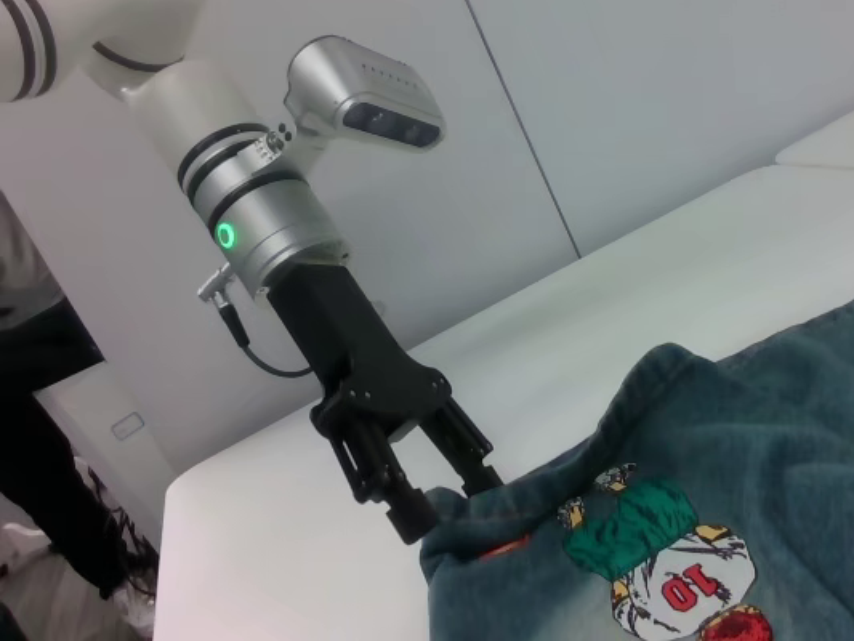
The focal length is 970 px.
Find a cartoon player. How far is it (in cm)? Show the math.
Pixel: (681, 576)
Edges: (612, 611), (727, 527)
Size in pixels = sqrt((727 - 612)^2 + (611 - 527)^2) = 142 px
Physical size: about 6.0 cm
Distance from the camera = focal length * physical size / size in pixels = 970 * 6.0 / 142 = 41.0 cm
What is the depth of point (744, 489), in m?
0.38
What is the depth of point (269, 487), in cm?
68.0
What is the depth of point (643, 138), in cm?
87.6
